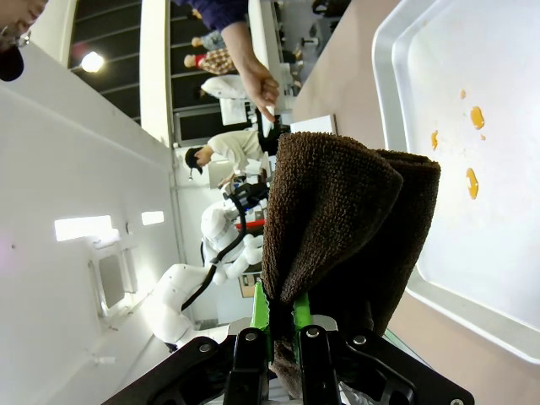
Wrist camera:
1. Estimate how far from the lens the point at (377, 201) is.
around 0.11m
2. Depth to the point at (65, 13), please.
around 3.58m
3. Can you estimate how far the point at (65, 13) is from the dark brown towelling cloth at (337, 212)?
around 5.91m
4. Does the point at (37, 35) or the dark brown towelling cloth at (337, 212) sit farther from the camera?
the point at (37, 35)
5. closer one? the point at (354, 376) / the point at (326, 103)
the point at (354, 376)
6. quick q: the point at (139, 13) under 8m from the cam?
yes
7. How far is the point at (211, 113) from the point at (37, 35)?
around 3.39m
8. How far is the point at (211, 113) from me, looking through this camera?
around 5.40m
